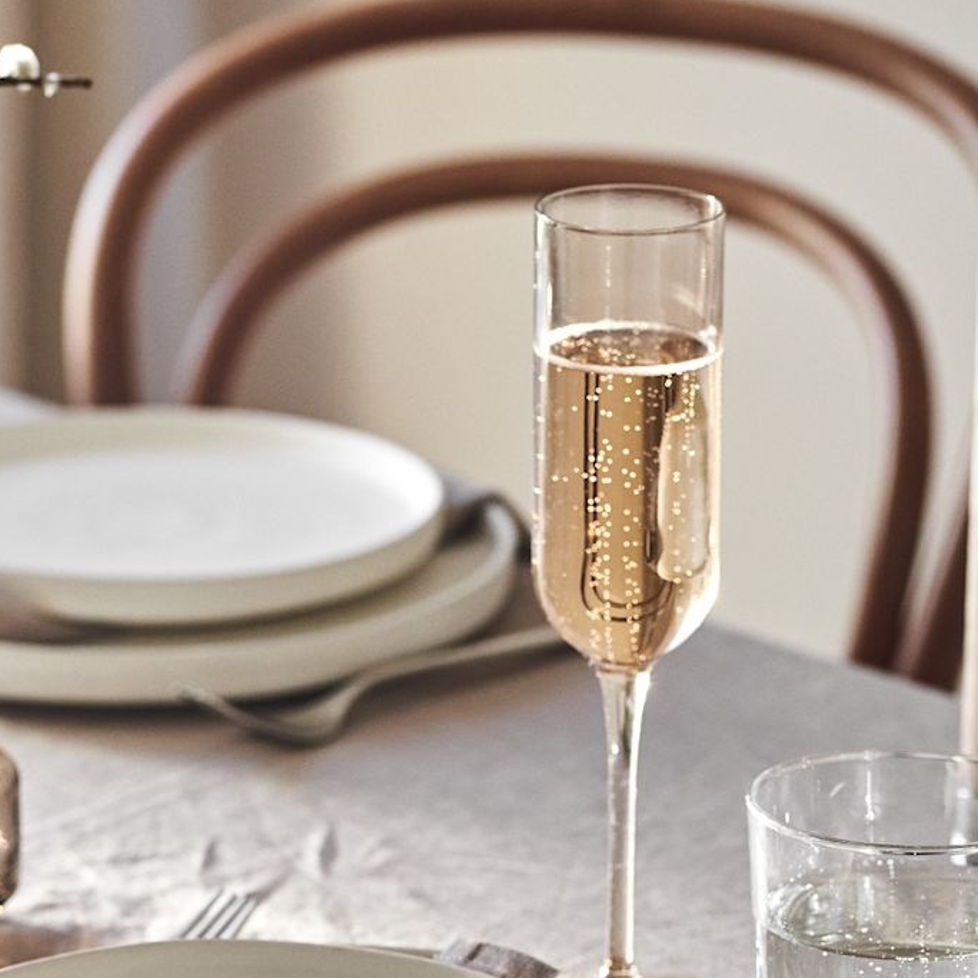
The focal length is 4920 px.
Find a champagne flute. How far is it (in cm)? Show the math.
Position in the image: (626, 463)
Edge pixels: (621, 977), (632, 183)
Span in the image = sqrt((632 - 621)**2 + (977 - 183)**2) = 794 px
Actual span ~ 23.2 cm
Depth = focal length * actual span / span in the image = 4920 * 23.2 / 794 = 143.8 cm
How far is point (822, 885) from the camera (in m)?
1.392
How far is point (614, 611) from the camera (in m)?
1.457
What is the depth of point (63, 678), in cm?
177.0
